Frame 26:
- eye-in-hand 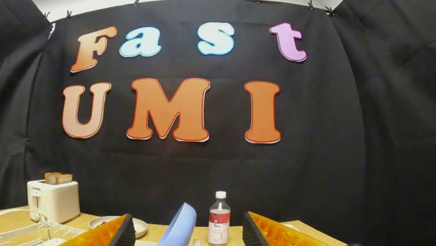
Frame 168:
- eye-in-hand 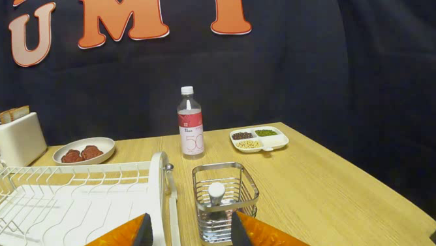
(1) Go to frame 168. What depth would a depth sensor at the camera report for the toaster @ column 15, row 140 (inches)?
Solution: 15.3 inches
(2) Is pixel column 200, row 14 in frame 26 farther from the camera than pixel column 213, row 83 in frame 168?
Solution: Yep
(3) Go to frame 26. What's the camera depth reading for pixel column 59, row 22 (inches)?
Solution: 38.9 inches
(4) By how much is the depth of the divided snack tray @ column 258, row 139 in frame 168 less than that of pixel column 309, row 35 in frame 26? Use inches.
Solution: 18.4 inches
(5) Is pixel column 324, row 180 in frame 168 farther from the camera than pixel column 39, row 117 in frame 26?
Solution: Nope
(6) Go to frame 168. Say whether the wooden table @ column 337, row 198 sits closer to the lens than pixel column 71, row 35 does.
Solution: Yep
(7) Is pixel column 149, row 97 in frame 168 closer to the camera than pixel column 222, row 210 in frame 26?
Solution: Nope
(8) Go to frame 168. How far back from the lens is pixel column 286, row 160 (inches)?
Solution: 18.3 inches
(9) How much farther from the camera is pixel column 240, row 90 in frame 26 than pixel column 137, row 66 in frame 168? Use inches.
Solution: 9.0 inches
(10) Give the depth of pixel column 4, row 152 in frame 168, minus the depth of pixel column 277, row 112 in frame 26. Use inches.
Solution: -21.6 inches
